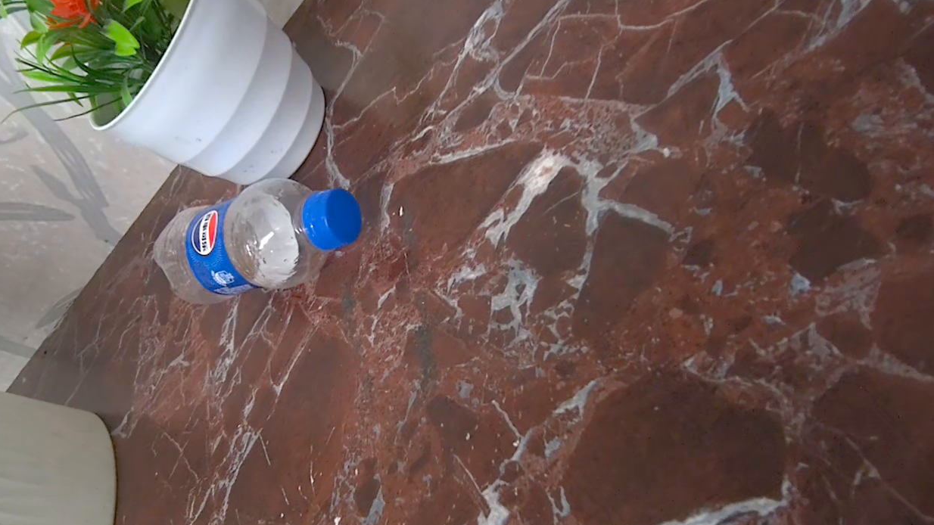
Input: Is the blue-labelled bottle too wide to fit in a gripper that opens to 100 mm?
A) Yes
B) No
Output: B) No
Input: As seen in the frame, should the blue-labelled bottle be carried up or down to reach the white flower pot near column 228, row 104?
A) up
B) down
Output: A) up
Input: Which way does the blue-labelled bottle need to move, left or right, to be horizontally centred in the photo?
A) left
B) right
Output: B) right
